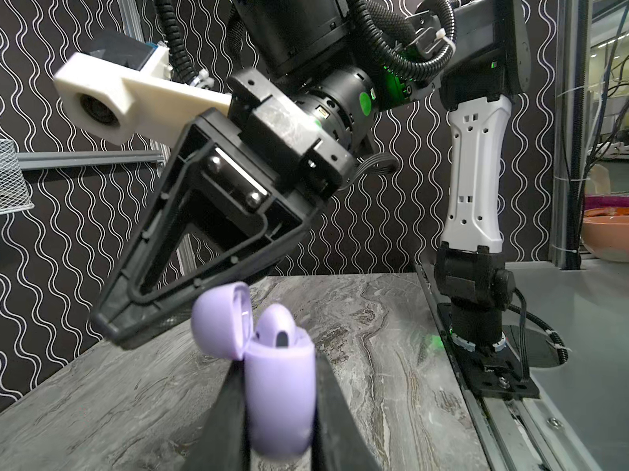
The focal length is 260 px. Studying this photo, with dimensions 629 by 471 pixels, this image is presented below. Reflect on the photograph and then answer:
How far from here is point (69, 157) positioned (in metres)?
0.53

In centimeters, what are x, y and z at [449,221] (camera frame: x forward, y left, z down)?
(39.0, -18.4, -2.0)

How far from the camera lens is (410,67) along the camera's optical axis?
17.6 centimetres

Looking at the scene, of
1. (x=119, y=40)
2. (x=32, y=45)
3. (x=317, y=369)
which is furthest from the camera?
(x=32, y=45)

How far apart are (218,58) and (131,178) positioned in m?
0.41

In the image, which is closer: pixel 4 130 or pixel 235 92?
pixel 235 92

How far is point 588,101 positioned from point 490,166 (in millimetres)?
384

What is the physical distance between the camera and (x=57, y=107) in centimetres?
52.7

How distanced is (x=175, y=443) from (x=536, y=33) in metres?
0.91

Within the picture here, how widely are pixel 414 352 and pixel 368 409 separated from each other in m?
0.13

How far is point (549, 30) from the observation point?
555 mm

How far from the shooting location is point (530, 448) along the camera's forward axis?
1.018 feet

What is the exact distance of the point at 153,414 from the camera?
0.38m

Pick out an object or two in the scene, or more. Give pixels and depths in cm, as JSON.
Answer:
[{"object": "lavender charging case", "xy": [281, 399], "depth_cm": 6.8}, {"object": "lid", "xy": [217, 322], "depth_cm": 7.5}]

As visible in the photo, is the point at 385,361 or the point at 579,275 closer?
the point at 385,361

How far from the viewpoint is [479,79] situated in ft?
1.13

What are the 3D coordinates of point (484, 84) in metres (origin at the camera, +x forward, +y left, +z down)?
(0.345, -0.208, -0.176)

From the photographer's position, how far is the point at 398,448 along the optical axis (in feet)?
1.03
